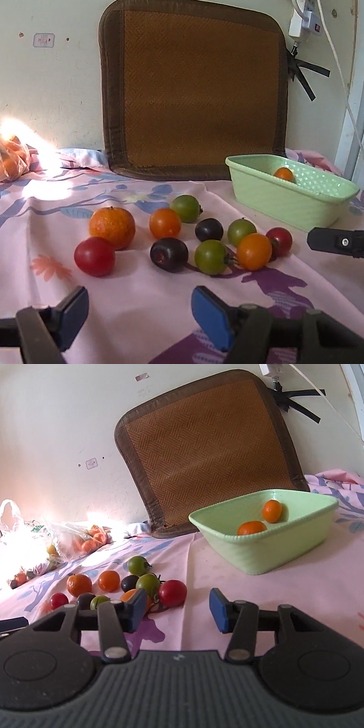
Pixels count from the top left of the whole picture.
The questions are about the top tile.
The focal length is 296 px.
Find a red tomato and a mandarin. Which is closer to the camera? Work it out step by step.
Red tomato: pixel (94, 256), depth ~ 20.7 cm
Mandarin: pixel (112, 227), depth ~ 23.6 cm
Compare the depths: 20.7 < 23.6
Closer: red tomato
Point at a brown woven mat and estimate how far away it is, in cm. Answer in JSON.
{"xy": [193, 90], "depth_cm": 48.4}
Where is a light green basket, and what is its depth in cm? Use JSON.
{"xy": [288, 190], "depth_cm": 30.7}
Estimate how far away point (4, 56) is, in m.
0.380
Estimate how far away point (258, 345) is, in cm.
7.3
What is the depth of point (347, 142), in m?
0.646
